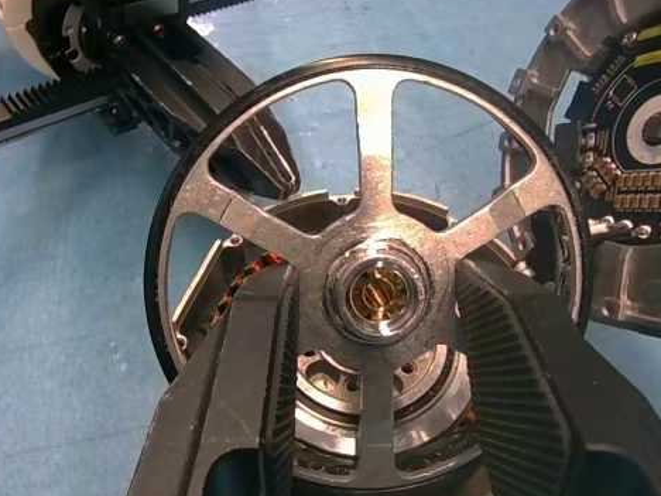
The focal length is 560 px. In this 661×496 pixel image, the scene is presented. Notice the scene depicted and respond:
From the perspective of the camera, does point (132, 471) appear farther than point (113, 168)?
No

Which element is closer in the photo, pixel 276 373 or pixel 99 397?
pixel 276 373

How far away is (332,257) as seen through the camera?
0.316 ft

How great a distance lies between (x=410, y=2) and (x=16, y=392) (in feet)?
0.898

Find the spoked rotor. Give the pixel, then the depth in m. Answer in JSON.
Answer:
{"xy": [369, 279], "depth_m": 0.096}

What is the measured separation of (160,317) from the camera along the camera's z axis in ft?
0.355

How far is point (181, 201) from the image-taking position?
98 mm

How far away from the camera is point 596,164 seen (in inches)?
5.39

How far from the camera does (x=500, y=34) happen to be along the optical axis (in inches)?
11.34

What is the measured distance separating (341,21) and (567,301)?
224 millimetres

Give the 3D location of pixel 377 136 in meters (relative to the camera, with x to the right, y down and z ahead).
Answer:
(0.008, -0.019, 0.095)

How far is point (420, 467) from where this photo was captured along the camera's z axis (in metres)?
0.119

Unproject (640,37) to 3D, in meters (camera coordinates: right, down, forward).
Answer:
(0.072, -0.049, 0.128)

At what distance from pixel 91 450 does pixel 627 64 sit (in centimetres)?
16.8

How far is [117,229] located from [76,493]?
3.50 inches

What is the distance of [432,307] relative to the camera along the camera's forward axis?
0.098m

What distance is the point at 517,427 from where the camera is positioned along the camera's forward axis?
71 millimetres

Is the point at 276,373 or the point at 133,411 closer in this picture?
the point at 276,373
